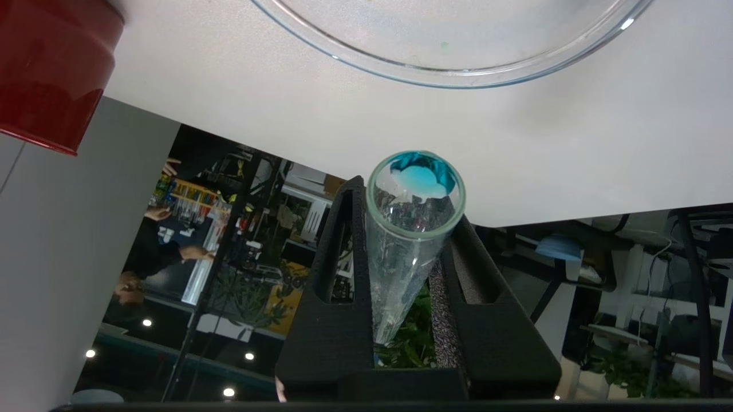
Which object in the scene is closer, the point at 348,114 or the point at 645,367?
the point at 348,114

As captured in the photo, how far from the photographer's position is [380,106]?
235mm

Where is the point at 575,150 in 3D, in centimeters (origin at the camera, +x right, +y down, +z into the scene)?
(11.8, -2.9, 20.3)

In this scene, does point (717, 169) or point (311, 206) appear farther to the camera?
point (311, 206)

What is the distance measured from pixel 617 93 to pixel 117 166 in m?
0.77

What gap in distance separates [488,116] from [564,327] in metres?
3.05

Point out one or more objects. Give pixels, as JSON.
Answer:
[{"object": "beaker", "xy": [452, 52]}]

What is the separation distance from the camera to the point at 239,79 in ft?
0.89

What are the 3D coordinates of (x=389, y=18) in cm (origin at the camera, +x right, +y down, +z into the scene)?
(0.8, -5.5, 10.9)

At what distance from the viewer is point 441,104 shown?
205 mm

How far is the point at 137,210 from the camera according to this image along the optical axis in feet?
2.68

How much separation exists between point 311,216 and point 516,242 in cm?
163.4

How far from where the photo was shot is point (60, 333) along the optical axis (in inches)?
26.82

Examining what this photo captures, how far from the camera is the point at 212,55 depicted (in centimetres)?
24.5

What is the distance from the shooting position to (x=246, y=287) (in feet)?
11.00

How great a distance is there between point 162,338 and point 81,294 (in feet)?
12.15

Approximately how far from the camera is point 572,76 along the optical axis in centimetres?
14.7

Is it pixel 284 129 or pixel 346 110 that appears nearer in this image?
pixel 346 110
